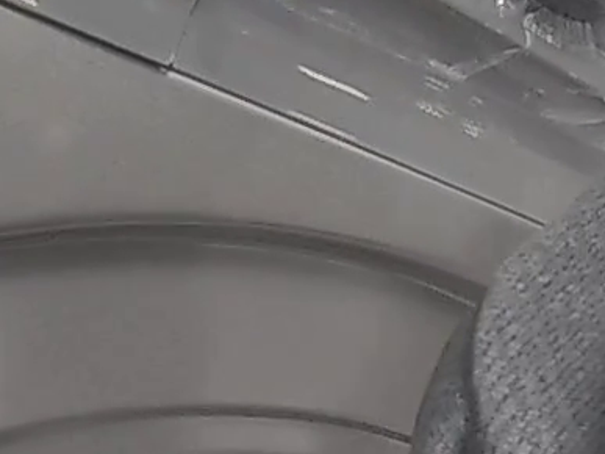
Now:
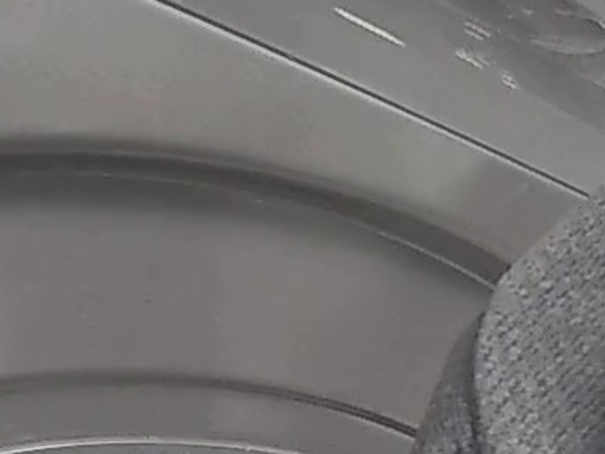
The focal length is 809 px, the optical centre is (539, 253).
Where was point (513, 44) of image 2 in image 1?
[528, 118]
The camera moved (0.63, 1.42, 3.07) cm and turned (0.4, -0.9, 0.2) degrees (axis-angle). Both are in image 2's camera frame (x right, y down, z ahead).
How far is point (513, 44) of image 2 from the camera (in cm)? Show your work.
Same point in image 1: (528, 118)
Lens distortion: small
Without the rotation = (528, 118) rotated by (-0.4, 0.9, -0.2) degrees = (540, 124)
Parallax in y = 124 - 44 = 80 px
Pixels from centre = 124 - 253 = -129 px
Depth = (focal length × move down - pixels from centre × move ahead) / parallax = (809 × 1.42 - (-129) × 3.07) / 80 = (1148.78 - (-396.03)) / 80 = 1544.81 / 80 = 19.3 cm
